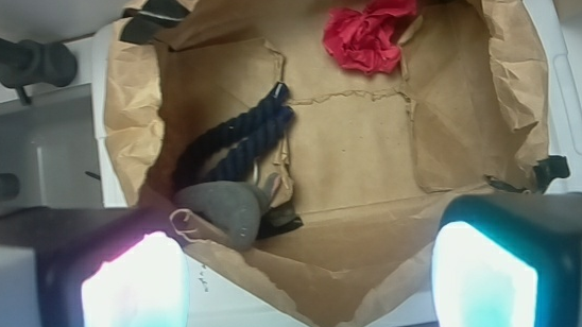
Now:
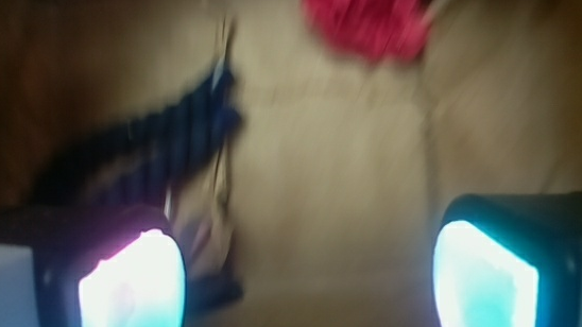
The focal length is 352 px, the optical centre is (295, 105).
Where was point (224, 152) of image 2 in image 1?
[285, 136]
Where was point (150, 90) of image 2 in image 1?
[238, 102]
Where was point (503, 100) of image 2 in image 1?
[458, 91]
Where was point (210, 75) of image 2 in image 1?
[273, 90]
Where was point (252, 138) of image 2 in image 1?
[300, 127]
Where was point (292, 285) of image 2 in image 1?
[331, 214]
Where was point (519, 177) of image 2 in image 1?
[472, 140]
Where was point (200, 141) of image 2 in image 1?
[272, 129]
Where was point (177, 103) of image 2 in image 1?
[256, 107]
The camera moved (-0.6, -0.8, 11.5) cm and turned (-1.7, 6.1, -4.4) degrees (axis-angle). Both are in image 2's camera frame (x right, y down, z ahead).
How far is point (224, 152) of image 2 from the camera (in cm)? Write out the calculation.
In image 1: (285, 136)
Lens distortion: small
Without the rotation = (285, 136) rotated by (1.7, -6.1, 4.4) degrees = (245, 123)
Disparity in y = 123 - 152 = -29 px
Pixels from centre = 123 - 105 = 18 px
Depth = (focal length · move down - pixels from centre · move ahead) / disparity = (352 · (-0.8) - 18 · 11.5) / (-29) = (-281.6 - 207) / (-29) = -488.6 / (-29) = 16.8 cm
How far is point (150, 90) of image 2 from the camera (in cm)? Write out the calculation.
In image 1: (238, 102)
Lens distortion: small
Without the rotation = (238, 102) rotated by (1.7, -6.1, 4.4) degrees = (200, 85)
Disparity in x = 200 - 150 = 50 px
Pixels from centre = 200 - 295 = -95 px
Depth = (focal length · move right - pixels from centre · move ahead) / disparity = (352 · (-0.6) - (-95) · 11.5) / 50 = (-211.2 - (-1092.5)) / 50 = 881.3 / 50 = 17.6 cm
